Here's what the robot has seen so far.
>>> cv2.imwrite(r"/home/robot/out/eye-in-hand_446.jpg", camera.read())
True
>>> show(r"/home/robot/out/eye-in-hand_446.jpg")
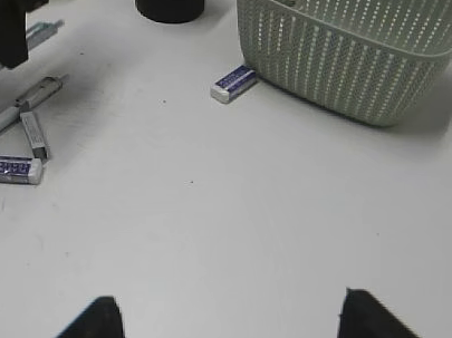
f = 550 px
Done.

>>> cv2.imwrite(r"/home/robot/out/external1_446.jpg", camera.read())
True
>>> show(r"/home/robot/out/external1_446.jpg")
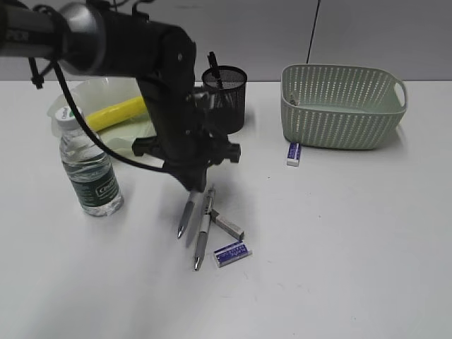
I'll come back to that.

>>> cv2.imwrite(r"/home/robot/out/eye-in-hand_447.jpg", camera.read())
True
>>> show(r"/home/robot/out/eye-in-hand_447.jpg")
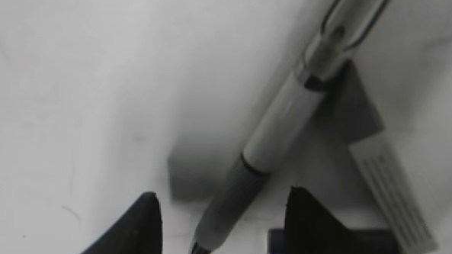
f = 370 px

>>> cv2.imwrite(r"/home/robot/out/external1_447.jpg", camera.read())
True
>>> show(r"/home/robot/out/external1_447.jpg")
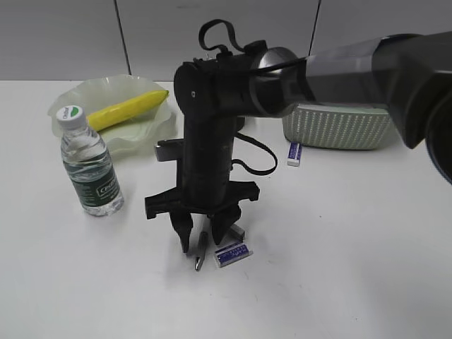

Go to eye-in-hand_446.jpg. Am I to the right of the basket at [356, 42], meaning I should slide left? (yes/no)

no

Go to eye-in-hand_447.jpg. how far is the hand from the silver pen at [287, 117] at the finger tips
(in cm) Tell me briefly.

3.9 cm from the fingertips.

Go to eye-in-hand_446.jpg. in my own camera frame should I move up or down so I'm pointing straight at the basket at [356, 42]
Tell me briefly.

In the picture, up.

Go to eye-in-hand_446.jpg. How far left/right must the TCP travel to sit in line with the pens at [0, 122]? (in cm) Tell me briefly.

Looks like 19.0 cm to the left.

